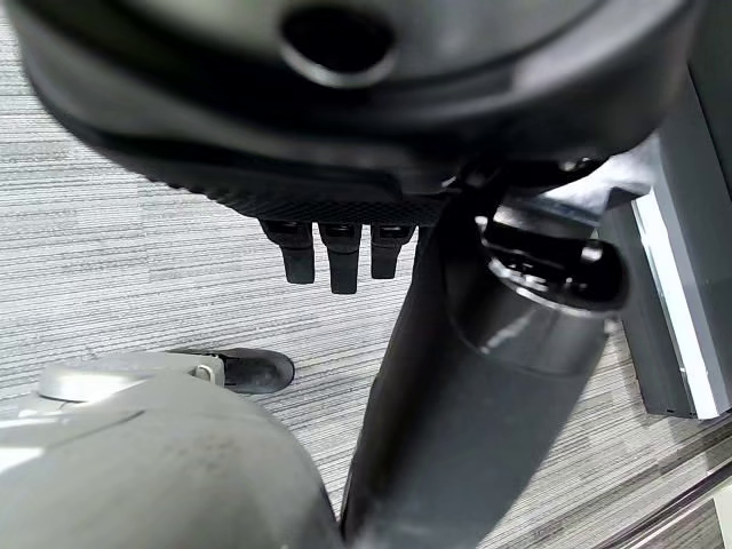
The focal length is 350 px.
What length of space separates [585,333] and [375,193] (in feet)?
0.166

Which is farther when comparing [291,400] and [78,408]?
[291,400]

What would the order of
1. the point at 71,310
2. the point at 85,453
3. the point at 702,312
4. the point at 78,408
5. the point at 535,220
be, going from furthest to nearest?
1. the point at 702,312
2. the point at 71,310
3. the point at 78,408
4. the point at 85,453
5. the point at 535,220

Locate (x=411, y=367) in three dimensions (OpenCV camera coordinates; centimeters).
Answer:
(0.7, 2.0, 8.4)

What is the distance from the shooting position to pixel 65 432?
11.7 centimetres

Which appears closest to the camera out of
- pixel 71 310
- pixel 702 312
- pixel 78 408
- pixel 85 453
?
pixel 85 453

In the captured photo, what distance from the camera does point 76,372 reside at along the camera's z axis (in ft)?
0.715

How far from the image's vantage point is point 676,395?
0.727 m

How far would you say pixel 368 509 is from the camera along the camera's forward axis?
10.7 centimetres

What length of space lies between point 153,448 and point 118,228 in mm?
550

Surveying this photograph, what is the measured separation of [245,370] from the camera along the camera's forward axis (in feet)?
1.721

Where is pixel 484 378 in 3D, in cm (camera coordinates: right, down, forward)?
(2.2, 1.9, 7.3)

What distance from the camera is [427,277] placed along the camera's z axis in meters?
0.082

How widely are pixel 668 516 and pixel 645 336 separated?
1.187 ft

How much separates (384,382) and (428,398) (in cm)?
1.7

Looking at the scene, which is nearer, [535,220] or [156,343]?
[535,220]

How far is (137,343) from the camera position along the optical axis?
520 millimetres

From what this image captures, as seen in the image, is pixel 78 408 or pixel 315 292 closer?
pixel 78 408

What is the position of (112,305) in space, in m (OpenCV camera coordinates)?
(-0.399, 0.028, 0.516)

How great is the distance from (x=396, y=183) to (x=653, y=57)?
43 millimetres

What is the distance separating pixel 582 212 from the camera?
0.232ft

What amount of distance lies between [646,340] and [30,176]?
1.179m

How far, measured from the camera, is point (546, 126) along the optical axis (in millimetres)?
53
